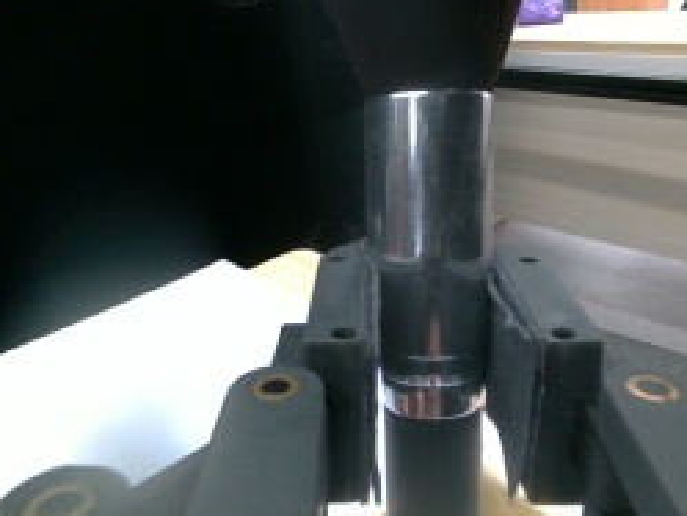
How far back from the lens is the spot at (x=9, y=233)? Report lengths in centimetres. That's 120.8cm.
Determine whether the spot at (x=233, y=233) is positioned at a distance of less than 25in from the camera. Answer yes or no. No
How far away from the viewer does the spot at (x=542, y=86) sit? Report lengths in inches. The camera is 41.5in from the spot at (x=542, y=86).
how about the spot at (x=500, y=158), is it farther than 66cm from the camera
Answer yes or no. Yes
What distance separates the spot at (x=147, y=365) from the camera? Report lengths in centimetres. About 50.2cm.
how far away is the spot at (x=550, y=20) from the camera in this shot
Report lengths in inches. Approximately 65.4in.
